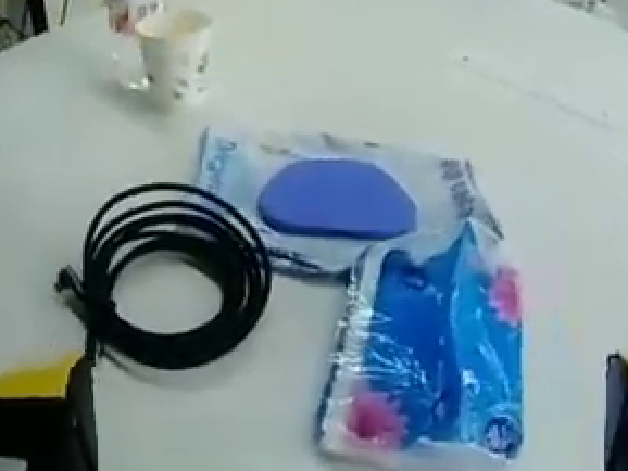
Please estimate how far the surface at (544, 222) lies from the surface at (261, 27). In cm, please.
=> 44 centimeters.
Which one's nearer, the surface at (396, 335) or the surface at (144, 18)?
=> The surface at (396, 335).
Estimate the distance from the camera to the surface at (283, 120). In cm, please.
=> 41 centimeters.
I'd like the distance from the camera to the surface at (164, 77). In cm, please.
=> 38 centimeters.
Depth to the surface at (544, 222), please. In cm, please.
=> 34 centimeters.
